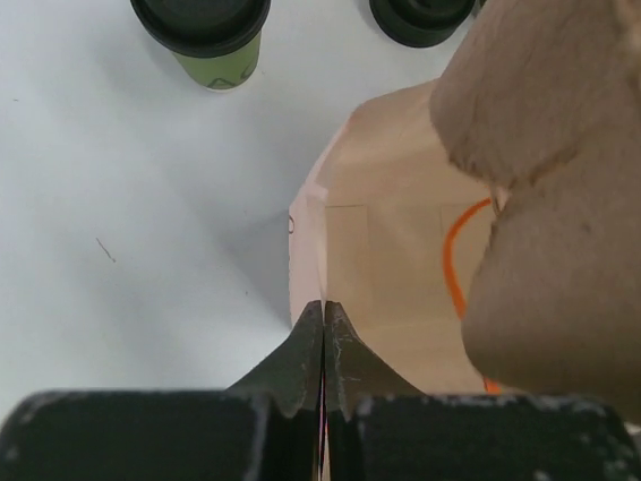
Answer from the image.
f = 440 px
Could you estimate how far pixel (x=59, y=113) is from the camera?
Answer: approx. 38.2 centimetres
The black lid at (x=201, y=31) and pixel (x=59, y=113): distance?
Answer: approx. 18.1 centimetres
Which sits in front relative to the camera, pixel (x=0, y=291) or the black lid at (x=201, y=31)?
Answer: the black lid at (x=201, y=31)
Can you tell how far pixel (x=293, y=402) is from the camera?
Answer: approx. 7.1 centimetres
